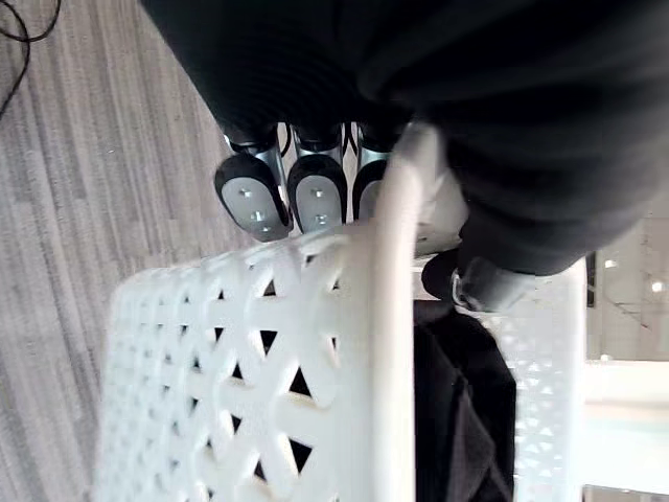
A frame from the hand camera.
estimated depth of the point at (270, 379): 64 millimetres
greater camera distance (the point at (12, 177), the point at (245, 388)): the point at (12, 177)
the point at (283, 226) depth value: 128 millimetres
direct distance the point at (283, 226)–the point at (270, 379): 75 millimetres
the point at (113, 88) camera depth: 764 millimetres
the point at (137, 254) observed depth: 804 millimetres
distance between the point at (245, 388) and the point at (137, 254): 891 millimetres
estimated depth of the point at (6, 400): 552 millimetres
